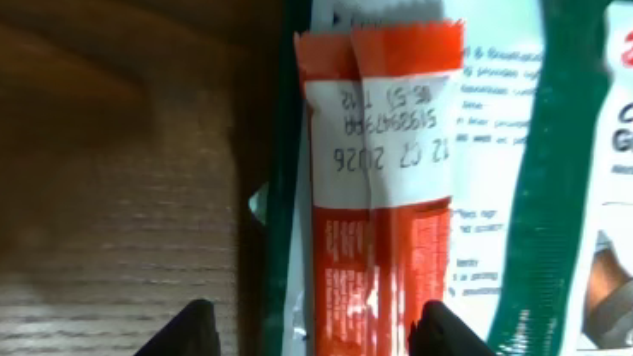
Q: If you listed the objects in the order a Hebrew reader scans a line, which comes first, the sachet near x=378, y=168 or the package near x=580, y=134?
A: the package
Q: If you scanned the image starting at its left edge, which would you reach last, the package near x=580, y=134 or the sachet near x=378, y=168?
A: the package
